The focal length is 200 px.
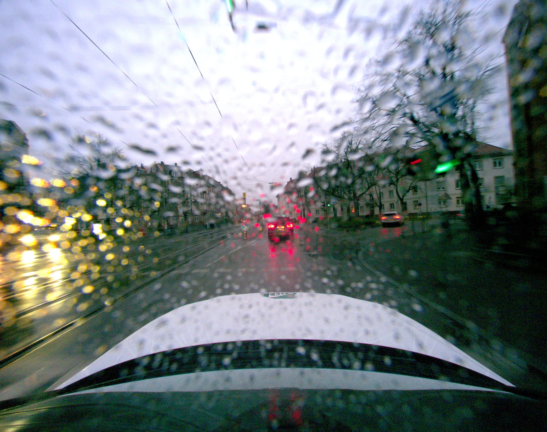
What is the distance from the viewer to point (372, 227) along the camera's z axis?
69.3ft

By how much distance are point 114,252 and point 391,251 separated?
17495 millimetres

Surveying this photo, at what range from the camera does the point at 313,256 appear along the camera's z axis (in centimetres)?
777

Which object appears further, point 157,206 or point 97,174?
point 97,174

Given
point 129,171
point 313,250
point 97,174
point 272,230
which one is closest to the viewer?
point 313,250

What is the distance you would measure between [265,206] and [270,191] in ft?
4.53

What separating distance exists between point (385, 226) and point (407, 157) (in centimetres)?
1954

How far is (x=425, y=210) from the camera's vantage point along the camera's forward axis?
3915 cm

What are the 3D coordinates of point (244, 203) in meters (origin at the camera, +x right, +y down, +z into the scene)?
(-2.66, -0.93, 16.72)

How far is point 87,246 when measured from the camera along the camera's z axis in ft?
68.0

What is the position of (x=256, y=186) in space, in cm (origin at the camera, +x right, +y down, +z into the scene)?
(-174, -238, 1720)

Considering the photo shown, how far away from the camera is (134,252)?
15.3 metres

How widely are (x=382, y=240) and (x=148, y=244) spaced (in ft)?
53.6

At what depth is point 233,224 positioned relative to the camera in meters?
16.0

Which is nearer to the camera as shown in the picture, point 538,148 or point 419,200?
point 538,148

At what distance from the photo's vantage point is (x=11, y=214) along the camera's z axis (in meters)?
31.0

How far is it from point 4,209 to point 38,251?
72.4 feet

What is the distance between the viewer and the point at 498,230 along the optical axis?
20.5 ft

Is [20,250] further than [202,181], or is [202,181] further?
[202,181]

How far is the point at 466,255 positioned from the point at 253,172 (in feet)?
46.7

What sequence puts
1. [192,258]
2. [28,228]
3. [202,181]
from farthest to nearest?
[202,181] > [28,228] > [192,258]

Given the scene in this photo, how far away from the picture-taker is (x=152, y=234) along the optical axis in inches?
631

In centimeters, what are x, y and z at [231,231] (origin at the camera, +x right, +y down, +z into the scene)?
(-360, 133, 1600)
